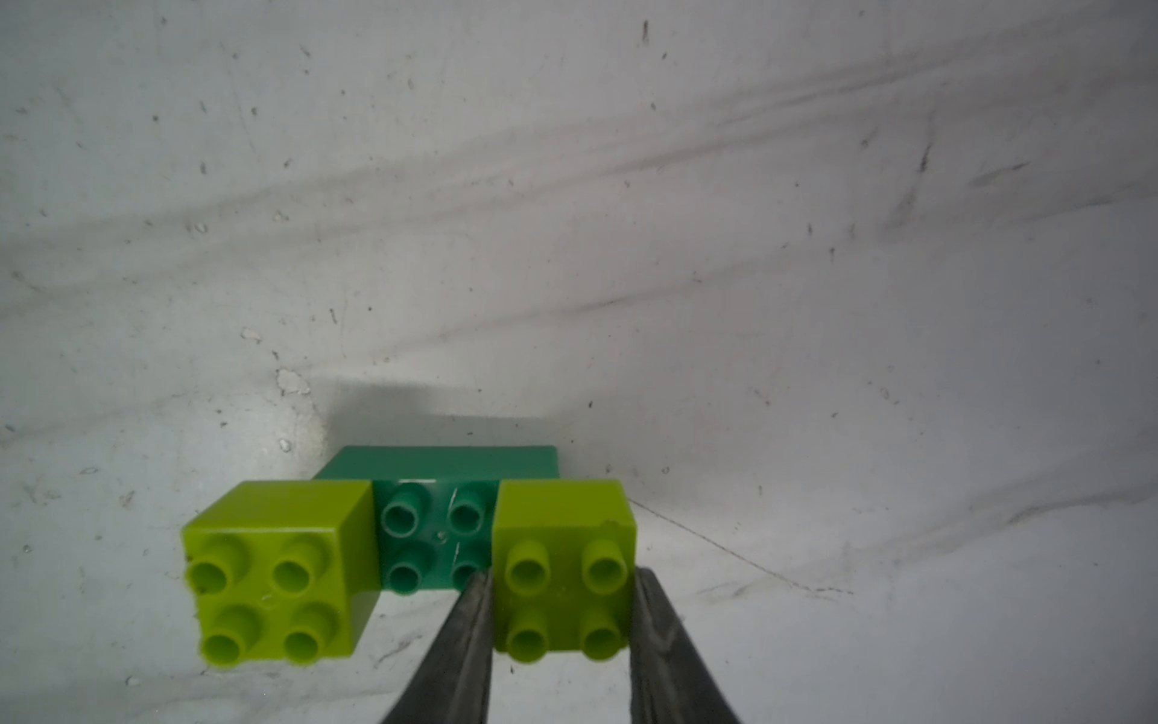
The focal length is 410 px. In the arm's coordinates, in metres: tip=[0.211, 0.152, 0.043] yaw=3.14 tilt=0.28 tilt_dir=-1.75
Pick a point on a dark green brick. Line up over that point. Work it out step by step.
Dark green brick: at (437, 465)
Spot straight below the gripper: (569, 593)
Gap right in the picture ≈ -0.033 m
Gap up in the picture ≈ 0.023 m
Picture right, in the arm's axes = (cos(yaw), sin(yaw)) = (cos(3.14), sin(3.14)) = (-1.000, 0.002)
Picture up, in the arm's axes = (-sin(yaw), cos(yaw)) = (-0.002, -1.000)
Move = gap right * picture right + gap up * picture up = -0.033 * (-1.000, 0.002) + 0.023 * (-0.002, -1.000) = (0.033, -0.023) m
Goal = tip + move = (0.211, 0.152) + (0.033, -0.023) = (0.244, 0.129) m
Distance to move = sqrt(0.033^2 + (-0.023)^2) = 0.040 m
Already lined up (within 0.02 m)? 0.040 >= 0.02, so no
